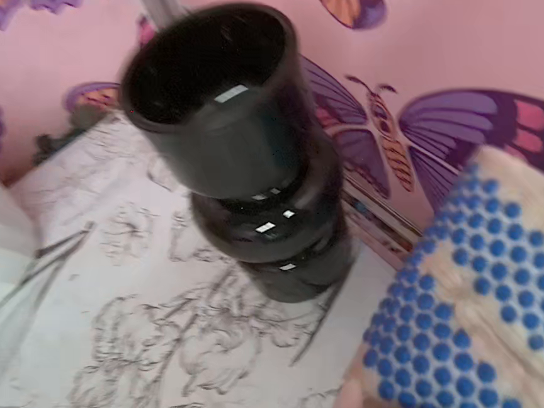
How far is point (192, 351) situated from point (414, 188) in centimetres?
21.6

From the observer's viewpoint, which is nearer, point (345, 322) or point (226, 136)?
point (226, 136)

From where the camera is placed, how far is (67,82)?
0.546 m

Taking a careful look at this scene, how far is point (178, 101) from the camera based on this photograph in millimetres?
261

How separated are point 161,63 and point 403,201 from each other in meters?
0.224

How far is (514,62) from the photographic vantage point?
190 millimetres

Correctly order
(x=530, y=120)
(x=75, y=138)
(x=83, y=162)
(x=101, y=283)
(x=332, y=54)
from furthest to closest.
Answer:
(x=75, y=138)
(x=83, y=162)
(x=101, y=283)
(x=332, y=54)
(x=530, y=120)

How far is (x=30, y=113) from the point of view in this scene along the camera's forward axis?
1.770 ft

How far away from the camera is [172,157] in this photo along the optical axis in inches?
8.82

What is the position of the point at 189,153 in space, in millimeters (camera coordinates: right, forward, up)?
(-36, 216, 21)

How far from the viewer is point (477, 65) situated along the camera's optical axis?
8.27 inches

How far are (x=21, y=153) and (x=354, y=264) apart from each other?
41.7 centimetres

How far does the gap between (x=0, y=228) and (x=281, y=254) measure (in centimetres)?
26.5

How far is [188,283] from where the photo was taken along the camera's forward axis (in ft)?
1.250

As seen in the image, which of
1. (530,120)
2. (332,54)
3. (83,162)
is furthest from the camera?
(83,162)

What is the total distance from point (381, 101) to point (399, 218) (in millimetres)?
128

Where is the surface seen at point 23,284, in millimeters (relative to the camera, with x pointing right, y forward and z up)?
(-221, 436, -72)

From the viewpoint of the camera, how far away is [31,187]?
0.511m

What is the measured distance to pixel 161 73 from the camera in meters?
0.254

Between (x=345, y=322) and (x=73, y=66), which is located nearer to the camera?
(x=345, y=322)

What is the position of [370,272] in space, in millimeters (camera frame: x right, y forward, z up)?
(80, 329, -51)

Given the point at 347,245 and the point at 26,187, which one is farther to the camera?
the point at 26,187

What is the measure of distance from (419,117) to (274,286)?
154 millimetres
